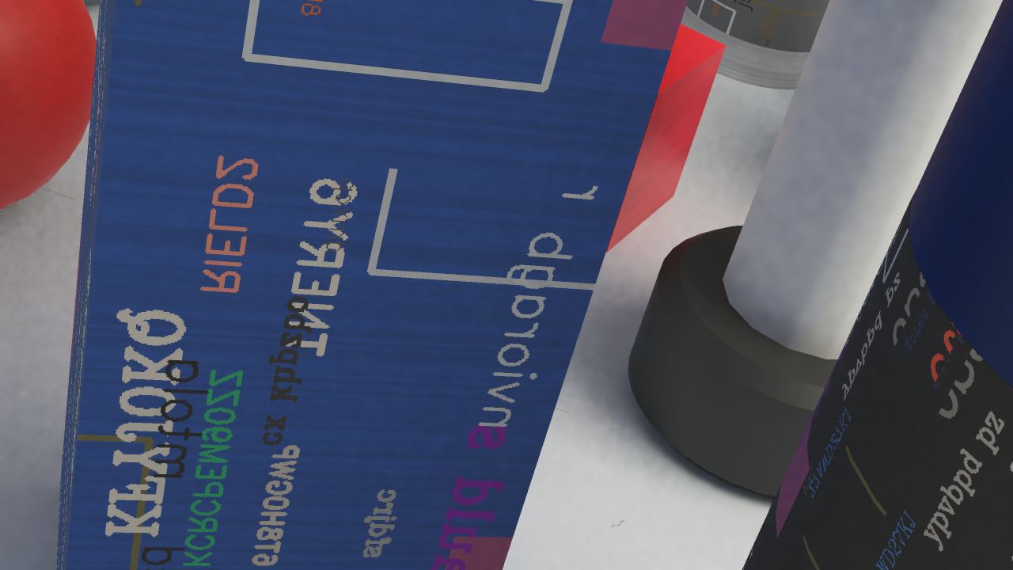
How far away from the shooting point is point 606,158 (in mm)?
204

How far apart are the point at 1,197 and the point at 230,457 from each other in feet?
0.539

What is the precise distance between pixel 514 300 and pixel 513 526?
0.046 metres

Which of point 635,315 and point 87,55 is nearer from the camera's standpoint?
point 87,55

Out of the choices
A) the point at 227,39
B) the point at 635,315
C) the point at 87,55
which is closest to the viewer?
the point at 227,39

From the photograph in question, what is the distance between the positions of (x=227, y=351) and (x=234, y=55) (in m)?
0.046

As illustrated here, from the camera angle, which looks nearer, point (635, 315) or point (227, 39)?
point (227, 39)

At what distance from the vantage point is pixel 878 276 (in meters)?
0.188

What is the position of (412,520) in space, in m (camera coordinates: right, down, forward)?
(-0.015, 0.036, 0.240)

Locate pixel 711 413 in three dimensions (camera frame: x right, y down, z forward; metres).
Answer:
(0.047, 0.030, 0.357)

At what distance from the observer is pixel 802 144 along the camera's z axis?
1.108 ft

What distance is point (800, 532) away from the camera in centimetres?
19.4

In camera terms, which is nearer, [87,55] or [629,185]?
[87,55]

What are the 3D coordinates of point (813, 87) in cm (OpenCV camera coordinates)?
(6.6, -4.2, 33.2)

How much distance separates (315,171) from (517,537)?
15.9 centimetres

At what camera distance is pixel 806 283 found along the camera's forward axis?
34.7 centimetres

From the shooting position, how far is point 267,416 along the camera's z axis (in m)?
0.221

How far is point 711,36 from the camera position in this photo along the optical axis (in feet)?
1.767

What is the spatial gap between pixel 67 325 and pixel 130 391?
0.508 feet

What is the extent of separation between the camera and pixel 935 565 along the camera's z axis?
0.557 feet

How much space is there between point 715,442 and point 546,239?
16.1 centimetres

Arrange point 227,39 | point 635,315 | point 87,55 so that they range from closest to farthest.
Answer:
point 227,39 → point 87,55 → point 635,315

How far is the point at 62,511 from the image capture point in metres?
0.278
